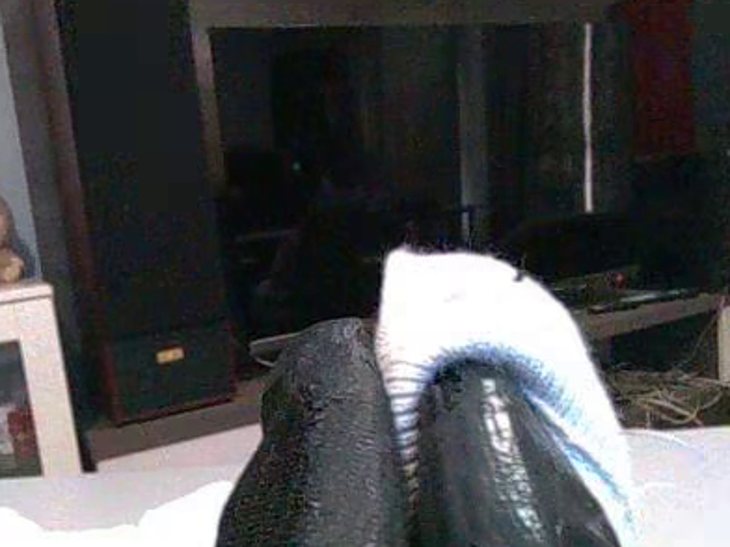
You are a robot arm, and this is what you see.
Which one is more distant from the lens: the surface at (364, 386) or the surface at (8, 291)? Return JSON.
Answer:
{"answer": "surface at (8, 291)"}
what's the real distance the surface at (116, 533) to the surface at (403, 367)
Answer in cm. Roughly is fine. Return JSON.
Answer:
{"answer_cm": 57}
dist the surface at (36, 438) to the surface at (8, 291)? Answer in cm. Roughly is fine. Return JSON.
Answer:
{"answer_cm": 25}
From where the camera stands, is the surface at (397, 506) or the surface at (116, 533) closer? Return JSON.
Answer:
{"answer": "surface at (397, 506)"}
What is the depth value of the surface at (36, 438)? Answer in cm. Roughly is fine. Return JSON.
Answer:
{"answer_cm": 123}
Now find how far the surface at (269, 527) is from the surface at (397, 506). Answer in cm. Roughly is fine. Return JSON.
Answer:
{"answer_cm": 1}
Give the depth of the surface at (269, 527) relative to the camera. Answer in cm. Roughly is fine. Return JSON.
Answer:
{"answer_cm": 6}
